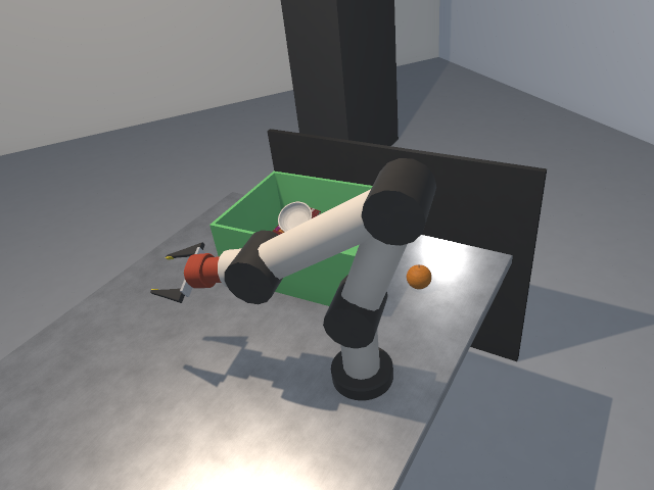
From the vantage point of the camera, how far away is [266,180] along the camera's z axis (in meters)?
1.464

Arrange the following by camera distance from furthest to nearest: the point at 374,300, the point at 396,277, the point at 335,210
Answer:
the point at 396,277 > the point at 374,300 > the point at 335,210

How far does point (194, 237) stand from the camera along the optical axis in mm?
1575

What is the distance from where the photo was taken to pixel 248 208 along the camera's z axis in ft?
4.645

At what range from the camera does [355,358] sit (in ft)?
3.237

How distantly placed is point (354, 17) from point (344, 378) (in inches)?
87.50

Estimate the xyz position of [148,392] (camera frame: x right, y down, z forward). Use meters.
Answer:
(-0.373, 0.309, 1.091)

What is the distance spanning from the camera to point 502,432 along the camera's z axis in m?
1.647

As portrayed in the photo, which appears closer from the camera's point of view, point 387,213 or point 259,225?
point 387,213

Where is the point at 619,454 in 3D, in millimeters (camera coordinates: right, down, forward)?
(867, 622, 1546)

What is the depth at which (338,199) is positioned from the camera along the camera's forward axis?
1440mm

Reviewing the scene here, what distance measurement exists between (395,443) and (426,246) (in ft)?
2.012

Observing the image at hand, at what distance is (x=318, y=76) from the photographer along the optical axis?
282.5 cm

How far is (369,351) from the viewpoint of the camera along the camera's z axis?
0.980m

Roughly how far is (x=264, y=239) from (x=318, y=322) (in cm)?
33.2

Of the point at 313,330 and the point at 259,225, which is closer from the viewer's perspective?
the point at 313,330

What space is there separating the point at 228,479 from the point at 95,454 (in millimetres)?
272

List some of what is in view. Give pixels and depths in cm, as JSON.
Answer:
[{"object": "bowl", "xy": [293, 215], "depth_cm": 138.2}]
